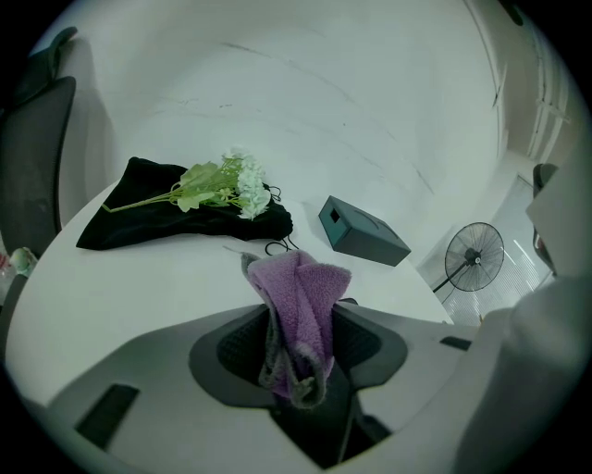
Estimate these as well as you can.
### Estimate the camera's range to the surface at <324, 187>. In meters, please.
0.40 meters.

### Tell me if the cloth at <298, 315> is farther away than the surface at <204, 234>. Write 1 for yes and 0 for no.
0

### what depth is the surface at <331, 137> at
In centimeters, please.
I'd estimate 31 centimeters.

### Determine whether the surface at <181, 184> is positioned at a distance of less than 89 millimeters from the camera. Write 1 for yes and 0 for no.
0

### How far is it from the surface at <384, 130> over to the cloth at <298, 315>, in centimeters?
51 centimeters

